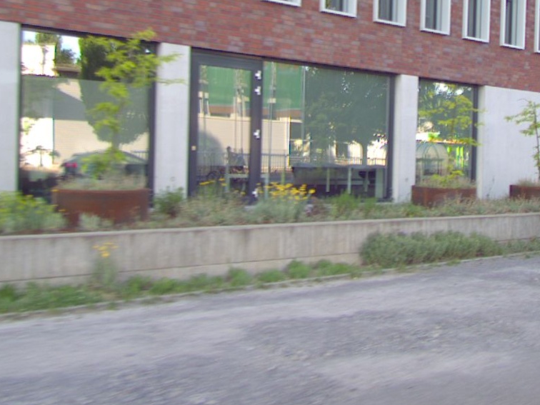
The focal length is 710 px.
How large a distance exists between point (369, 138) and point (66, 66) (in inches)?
268

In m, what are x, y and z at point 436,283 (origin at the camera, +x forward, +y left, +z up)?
(8.43, -1.99, -0.94)

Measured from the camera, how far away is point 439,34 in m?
15.0

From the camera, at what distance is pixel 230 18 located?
12029mm

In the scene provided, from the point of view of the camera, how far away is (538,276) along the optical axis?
9.03 meters

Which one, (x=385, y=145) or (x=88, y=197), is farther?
(x=385, y=145)

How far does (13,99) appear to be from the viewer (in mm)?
10134

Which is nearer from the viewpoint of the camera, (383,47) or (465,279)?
(465,279)

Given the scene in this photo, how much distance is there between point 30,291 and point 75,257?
66 cm

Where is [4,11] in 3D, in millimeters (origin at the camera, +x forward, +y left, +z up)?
(9972, 3676, 2556)

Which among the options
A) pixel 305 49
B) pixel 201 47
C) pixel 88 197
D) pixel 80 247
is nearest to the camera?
pixel 80 247

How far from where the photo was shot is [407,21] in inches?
567

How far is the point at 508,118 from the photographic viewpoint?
1648cm

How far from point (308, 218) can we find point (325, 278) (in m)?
1.41

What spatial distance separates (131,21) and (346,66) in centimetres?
459

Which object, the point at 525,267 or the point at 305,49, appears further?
the point at 305,49

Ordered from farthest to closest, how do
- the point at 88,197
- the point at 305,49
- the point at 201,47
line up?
the point at 305,49 → the point at 201,47 → the point at 88,197

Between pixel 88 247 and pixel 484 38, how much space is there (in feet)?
36.9

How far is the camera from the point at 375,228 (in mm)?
10172

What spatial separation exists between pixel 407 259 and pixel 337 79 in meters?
31.9

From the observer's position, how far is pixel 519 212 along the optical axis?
12.0m

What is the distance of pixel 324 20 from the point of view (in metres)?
13.2

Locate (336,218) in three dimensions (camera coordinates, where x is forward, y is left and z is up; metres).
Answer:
(9.90, -0.95, -0.22)
